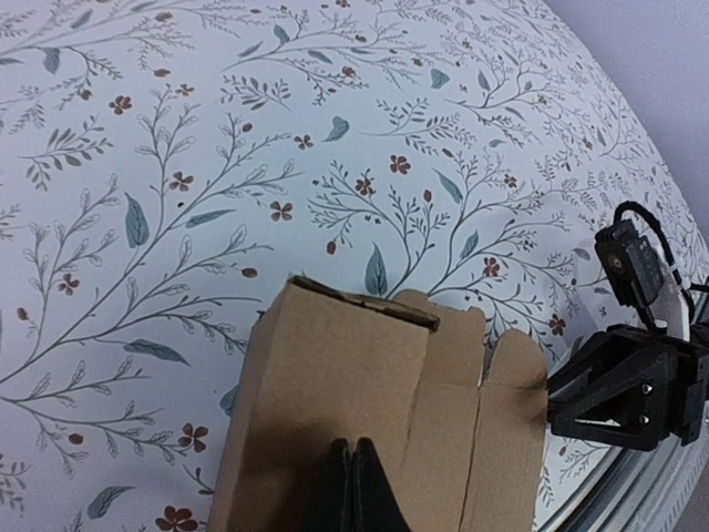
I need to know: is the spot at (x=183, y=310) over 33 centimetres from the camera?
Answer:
nope
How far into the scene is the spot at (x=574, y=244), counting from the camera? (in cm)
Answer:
approximately 29.5 centimetres
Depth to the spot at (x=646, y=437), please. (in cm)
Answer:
approximately 16.6 centimetres
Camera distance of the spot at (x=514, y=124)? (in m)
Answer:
approximately 0.326 metres
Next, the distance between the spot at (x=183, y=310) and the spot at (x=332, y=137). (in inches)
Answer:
approximately 5.8 inches
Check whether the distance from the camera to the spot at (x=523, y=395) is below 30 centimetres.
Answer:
yep
